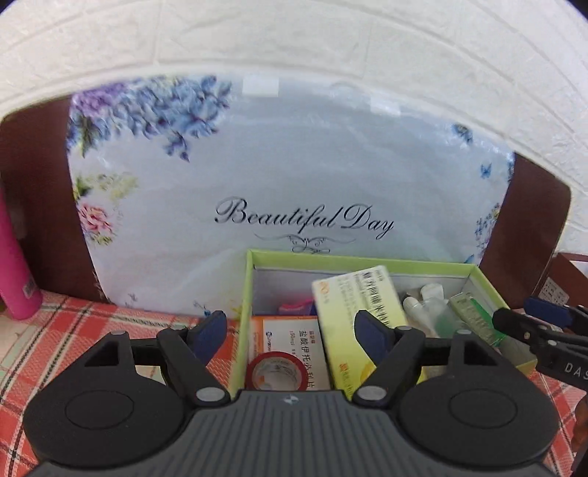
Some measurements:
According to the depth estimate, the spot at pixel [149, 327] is 27.2cm from the camera.
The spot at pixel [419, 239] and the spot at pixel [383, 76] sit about 17.4cm from each other.
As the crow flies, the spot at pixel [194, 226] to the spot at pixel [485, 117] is 34.2cm.
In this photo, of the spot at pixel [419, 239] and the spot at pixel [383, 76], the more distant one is the spot at pixel [419, 239].
